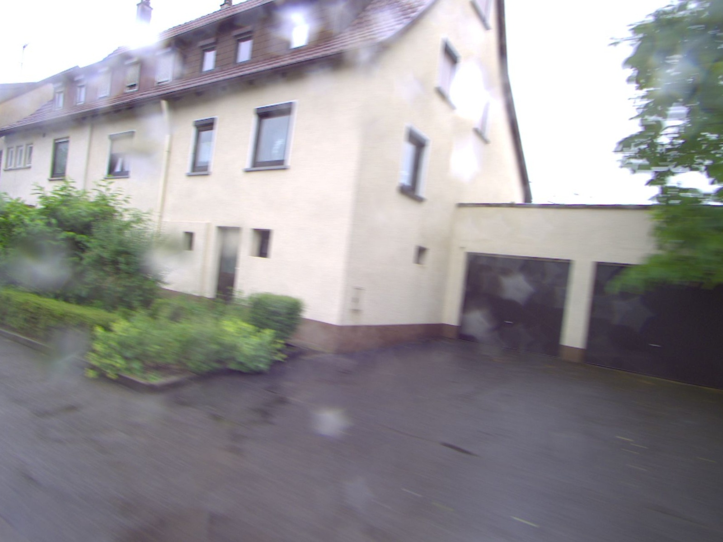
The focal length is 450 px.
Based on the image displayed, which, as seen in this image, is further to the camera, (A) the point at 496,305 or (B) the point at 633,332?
(A) the point at 496,305

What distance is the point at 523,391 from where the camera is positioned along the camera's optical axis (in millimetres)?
6830

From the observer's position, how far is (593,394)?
7131 millimetres

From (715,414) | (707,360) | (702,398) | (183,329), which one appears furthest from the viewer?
(707,360)

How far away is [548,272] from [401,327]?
12.5ft

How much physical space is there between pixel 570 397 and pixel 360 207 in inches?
174

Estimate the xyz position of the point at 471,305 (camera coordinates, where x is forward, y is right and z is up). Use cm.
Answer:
(1155, 279, -84)

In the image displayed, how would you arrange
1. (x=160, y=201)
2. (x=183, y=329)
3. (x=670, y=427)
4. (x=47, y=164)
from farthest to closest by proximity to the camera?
1. (x=47, y=164)
2. (x=160, y=201)
3. (x=670, y=427)
4. (x=183, y=329)

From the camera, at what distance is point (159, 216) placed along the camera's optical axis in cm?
1097

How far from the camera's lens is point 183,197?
1064cm

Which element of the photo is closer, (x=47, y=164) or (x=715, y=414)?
(x=715, y=414)

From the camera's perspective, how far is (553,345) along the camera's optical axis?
409 inches

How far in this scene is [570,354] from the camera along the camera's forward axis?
10.1 metres

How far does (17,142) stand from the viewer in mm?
16999

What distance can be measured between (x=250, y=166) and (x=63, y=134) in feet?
31.3

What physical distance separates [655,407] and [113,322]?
7.74 metres

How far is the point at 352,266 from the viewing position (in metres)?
7.94

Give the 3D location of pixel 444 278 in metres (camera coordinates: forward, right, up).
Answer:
(11.45, 2.10, -0.20)

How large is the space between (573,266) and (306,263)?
19.8 ft

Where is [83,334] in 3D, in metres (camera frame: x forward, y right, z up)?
(5.20, -3.37, -0.75)

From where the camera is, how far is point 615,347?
9824 mm

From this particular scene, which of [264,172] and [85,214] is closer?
[85,214]

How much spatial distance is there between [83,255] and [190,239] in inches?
129
